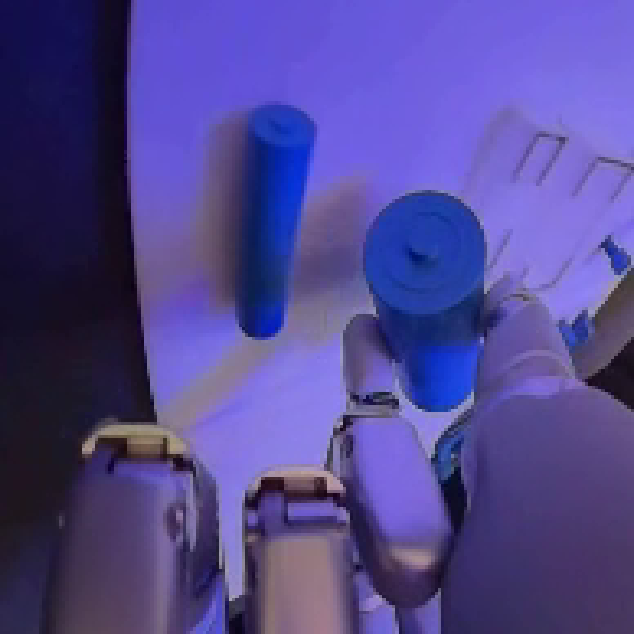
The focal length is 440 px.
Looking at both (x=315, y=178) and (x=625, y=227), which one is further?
(x=625, y=227)

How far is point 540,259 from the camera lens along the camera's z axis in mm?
181

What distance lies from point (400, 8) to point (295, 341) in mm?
96

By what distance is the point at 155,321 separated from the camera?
0.12 metres

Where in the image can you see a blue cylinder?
(426, 285)

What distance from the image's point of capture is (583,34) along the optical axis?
119 millimetres

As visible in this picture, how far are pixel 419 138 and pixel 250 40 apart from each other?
5.8cm

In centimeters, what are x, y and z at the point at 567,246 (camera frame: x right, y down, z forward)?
(11.2, -3.0, 18.2)

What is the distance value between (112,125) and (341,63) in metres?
0.05

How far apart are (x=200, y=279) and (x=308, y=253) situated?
0.03 m

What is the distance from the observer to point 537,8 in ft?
0.35

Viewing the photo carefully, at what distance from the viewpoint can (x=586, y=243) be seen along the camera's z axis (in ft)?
0.72

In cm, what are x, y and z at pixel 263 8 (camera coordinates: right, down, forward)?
(-1.3, -4.9, 8.4)

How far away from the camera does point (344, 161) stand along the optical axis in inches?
4.73

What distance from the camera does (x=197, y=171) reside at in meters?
0.10

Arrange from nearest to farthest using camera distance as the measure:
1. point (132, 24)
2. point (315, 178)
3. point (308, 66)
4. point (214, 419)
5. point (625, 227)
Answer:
1. point (132, 24)
2. point (308, 66)
3. point (315, 178)
4. point (214, 419)
5. point (625, 227)

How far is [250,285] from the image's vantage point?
11.5 cm

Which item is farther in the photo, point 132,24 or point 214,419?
point 214,419
